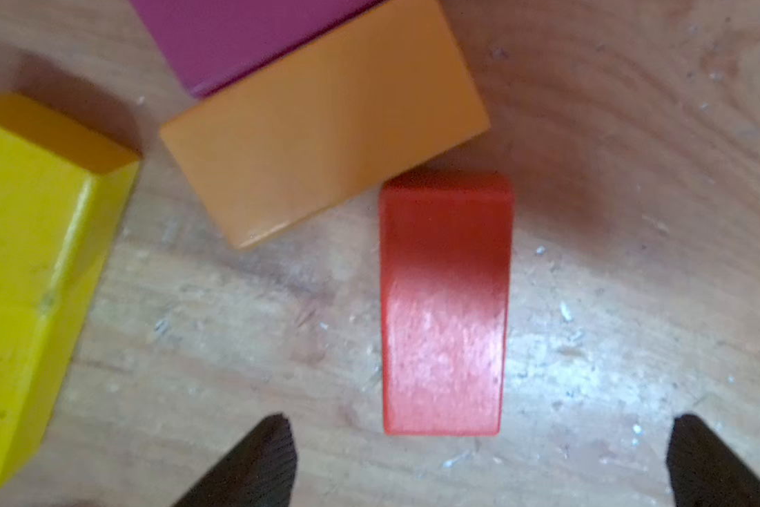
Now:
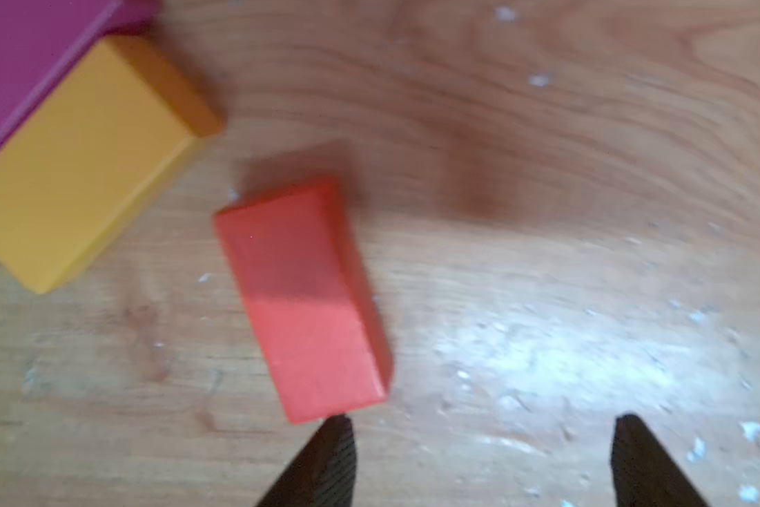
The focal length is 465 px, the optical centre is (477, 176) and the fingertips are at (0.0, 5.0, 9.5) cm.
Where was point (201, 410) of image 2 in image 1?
[345, 403]
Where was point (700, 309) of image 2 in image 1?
out of view
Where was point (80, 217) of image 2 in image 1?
[317, 178]
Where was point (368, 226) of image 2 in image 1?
[602, 259]
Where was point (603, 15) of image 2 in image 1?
out of view
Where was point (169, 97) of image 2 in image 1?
[466, 71]
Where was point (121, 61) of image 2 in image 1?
[441, 16]
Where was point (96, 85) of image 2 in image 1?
[399, 34]
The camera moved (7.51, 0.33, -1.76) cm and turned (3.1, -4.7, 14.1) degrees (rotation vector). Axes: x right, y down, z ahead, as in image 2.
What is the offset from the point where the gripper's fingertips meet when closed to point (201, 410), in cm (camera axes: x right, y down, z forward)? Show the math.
Same point in image 1: (345, 403)
Lens distortion: small
Without the rotation = (345, 403) rotated by (-3.1, 4.7, -14.1) degrees = (444, 452)
Shift in x = 444 - 201 = 243 px
Pixels from centre = 444 - 477 = -33 px
Depth = (focal length * move right - pixels from centre * move ahead) / shift = (465 * 7.51 - (-33) * (-1.76)) / 243 = (3492.15 - 58.08) / 243 = 3434.07 / 243 = 14.1 cm
Right of the camera ~ -8.4 cm
Down from the camera ~ 6.7 cm
Offset = (right, down, depth) - fingertips = (-8.4, 6.7, 14.1) - (0.0, 5.0, 9.5) = (-8.4, 1.7, 4.6) cm
Would the fingertips close on that exact spot? no
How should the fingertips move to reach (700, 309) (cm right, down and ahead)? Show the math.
Same point in image 1: out of view, so can't triangulate
Estimated depth ~ 13.6 cm
Right of the camera ~ 6.5 cm
Down from the camera ~ 3.6 cm
Offset = (right, down, depth) - fingertips = (6.5, 3.6, 13.6) - (0.0, 5.0, 9.5) = (6.5, -1.4, 4.1) cm
Would the fingertips close on that exact spot? no
